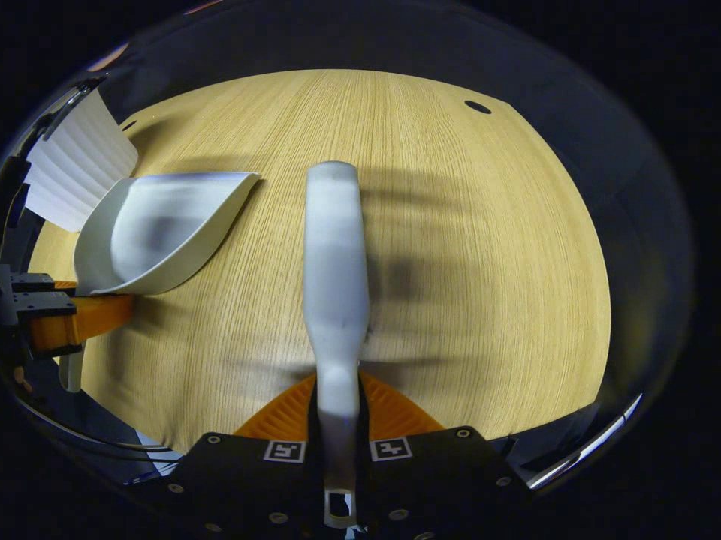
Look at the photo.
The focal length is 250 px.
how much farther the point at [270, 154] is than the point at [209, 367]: 63 millimetres
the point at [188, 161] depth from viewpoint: 197 millimetres
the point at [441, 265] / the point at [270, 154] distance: 200 millimetres
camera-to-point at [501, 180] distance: 220 millimetres
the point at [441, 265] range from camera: 182 millimetres
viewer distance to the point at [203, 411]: 130 millimetres
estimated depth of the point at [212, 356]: 145 millimetres
